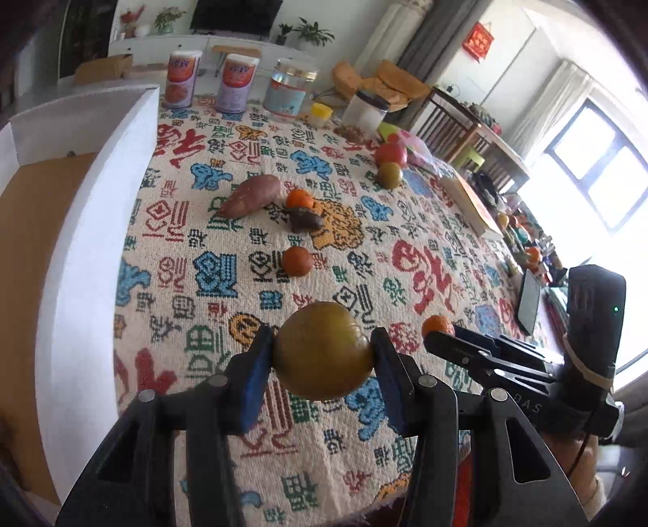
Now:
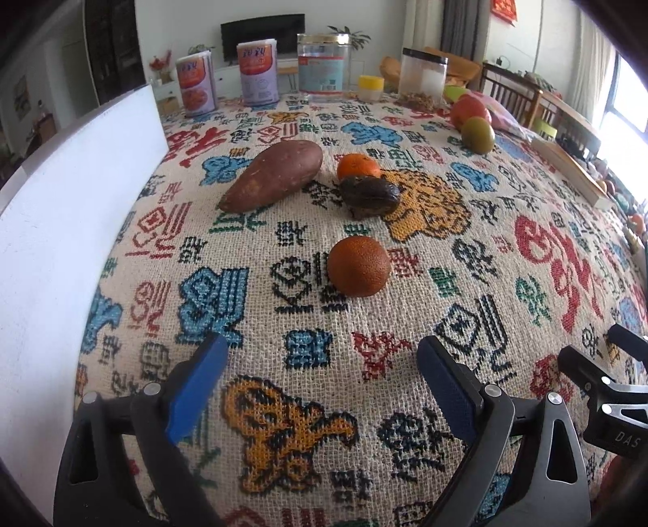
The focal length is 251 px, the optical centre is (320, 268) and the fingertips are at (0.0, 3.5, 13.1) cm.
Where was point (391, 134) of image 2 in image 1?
[325, 166]
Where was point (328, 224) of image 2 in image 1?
[279, 234]
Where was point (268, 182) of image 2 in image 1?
[249, 204]
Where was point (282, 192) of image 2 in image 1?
[254, 210]
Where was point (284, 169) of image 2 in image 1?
[259, 197]
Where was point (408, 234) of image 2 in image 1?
[323, 245]
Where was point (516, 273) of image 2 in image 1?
[385, 275]
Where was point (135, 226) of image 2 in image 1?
[145, 212]
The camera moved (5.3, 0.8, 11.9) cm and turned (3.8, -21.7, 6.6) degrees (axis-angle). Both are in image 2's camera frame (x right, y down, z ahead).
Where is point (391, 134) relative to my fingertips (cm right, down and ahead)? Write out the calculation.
Same point in image 1: (325, 166)
Lens distortion: too large to triangulate
Depth by eye ~ 26.9 cm
Right of the camera ~ 8.8 cm
Down from the camera ~ -16.6 cm
Offset = (right, down, depth) - fingertips = (8.8, -16.6, 26.9) - (0.0, 3.5, 13.1) = (8.8, -20.1, 13.8) cm
Would closing now pinch that exact spot? no
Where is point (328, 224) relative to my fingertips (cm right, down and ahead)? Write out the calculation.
Same point in image 1: (279, 234)
Lens distortion: small
Corrected for the turn = (279, 234) rotated by (-3.8, 21.7, -6.6) degrees = (372, 250)
Disparity in x = 372 - 328 = 44 px
Pixels from centre = 372 - 320 = 52 px
Depth = (focal length * move right - pixels from centre * move ahead) / disparity = (251 * 5.3 - 52 * 11.9) / 44 = (1330.3 - 618.8) / 44 = 711.5 / 44 = 16.2 cm
Right of the camera = (x - centre x) * depth / focal length = (328 - 320) * 16.2 / 251 = 0.5 cm
Down from the camera = (y - centre y) * depth / focal length = (224 - 268) * 16.2 / 251 = -2.8 cm
Offset = (right, down, depth) - fingertips = (0.5, -2.8, 16.2) - (0.0, 3.5, 13.1) = (0.5, -6.3, 3.1) cm
Would closing now pinch that exact spot? no
